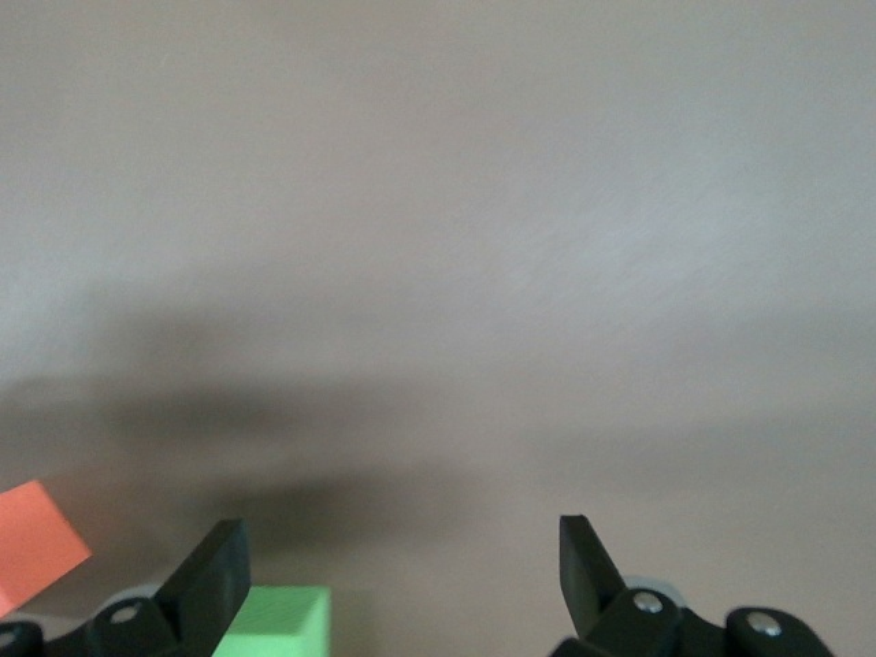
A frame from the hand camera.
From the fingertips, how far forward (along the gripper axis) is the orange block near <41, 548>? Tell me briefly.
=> About 5 inches, forward only.
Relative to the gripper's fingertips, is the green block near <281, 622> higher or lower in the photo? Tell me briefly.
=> The green block near <281, 622> is lower in the photo.
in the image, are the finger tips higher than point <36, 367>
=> No.
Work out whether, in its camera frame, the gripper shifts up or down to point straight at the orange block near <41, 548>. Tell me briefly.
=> Down, in the camera frame.
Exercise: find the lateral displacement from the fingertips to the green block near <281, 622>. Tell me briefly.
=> 3 inches to the left.
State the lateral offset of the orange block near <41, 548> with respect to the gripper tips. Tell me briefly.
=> From here, 9 inches to the left.
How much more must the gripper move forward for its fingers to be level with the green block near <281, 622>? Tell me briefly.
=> Roughly 4 inches.
